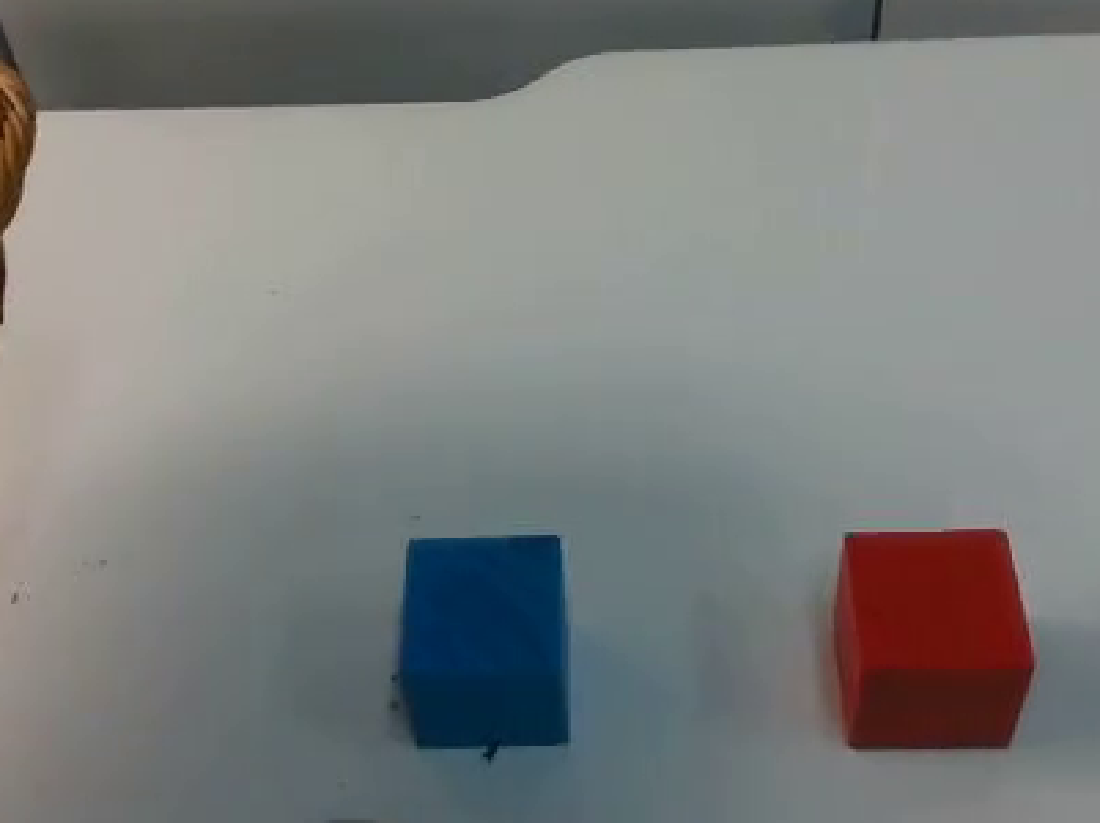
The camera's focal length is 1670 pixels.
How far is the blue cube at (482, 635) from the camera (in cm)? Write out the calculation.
Real size ~ 6.7 cm
Endpoints: (482, 539), (482, 747)
Size in pixels = 747 - 539 = 208 px
Distance = focal length * real size / size in pixels = 1670 * 6.7 / 208 = 53.8 cm
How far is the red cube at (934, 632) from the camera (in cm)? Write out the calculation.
Real size ~ 6.6 cm
Endpoints: (934, 533), (934, 747)
Size in pixels = 747 - 533 = 214 px
Distance = focal length * real size / size in pixels = 1670 * 6.6 / 214 = 51.5 cm
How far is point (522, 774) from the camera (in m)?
0.525
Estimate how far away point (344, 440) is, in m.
0.615
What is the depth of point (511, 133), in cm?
71.2
